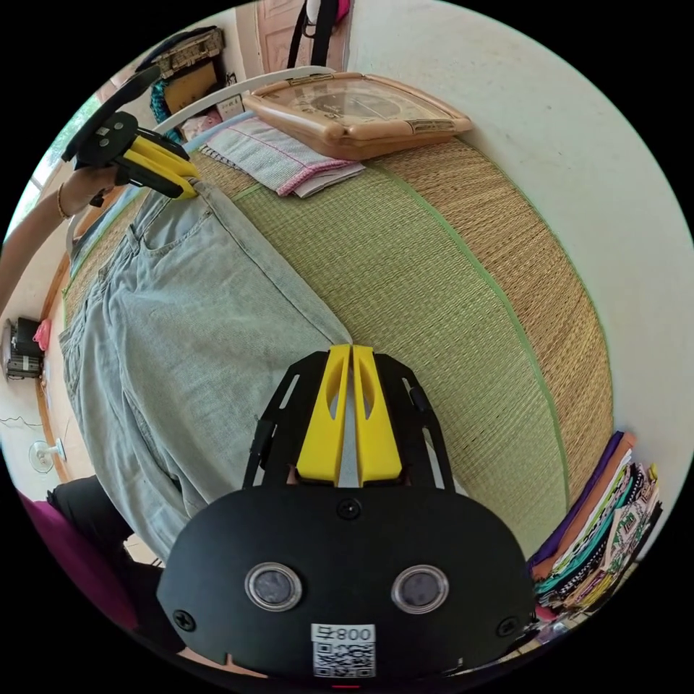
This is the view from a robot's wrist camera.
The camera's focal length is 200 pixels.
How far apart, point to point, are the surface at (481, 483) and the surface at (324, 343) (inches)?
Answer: 10.1 in
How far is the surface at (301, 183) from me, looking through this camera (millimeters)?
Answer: 199 mm
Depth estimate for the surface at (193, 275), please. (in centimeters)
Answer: 18.3 cm
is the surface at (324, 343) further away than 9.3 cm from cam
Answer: Yes
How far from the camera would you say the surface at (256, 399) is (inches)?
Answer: 7.3 in
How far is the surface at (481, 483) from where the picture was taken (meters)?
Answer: 0.192 m
